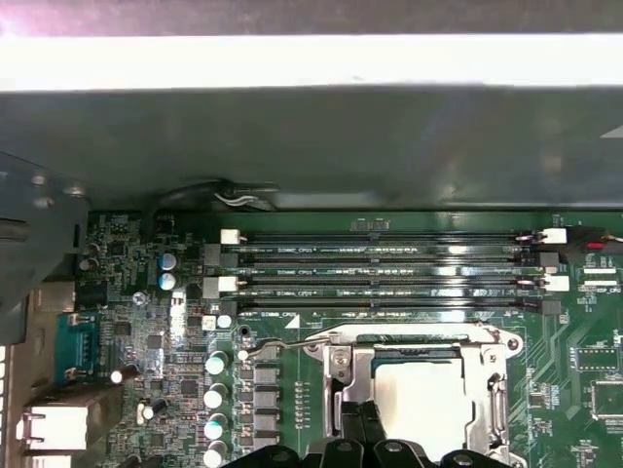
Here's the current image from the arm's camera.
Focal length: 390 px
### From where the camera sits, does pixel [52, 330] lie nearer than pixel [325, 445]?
No

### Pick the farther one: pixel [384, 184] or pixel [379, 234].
Pixel [379, 234]

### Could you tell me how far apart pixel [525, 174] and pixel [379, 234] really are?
0.073 meters

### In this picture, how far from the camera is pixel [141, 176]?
0.124 meters

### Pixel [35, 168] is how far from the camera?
0.109 meters

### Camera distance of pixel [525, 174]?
0.122 meters

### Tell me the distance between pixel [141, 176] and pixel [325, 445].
0.097 meters

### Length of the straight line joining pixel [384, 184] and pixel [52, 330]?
0.155 meters

